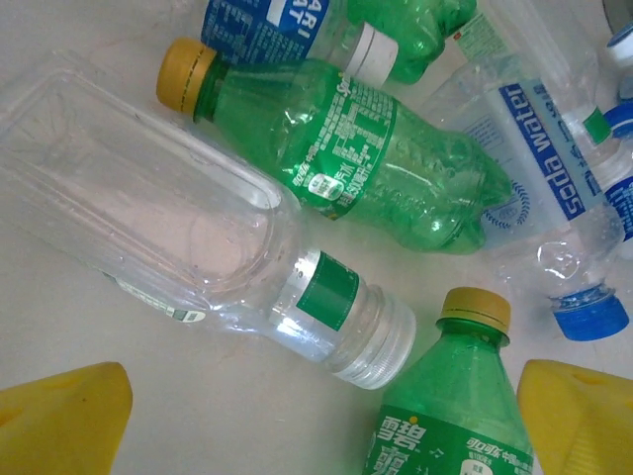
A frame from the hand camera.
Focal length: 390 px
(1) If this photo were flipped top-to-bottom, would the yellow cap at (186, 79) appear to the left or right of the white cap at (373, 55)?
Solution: left
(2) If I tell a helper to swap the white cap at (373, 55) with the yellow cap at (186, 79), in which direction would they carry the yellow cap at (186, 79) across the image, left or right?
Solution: right
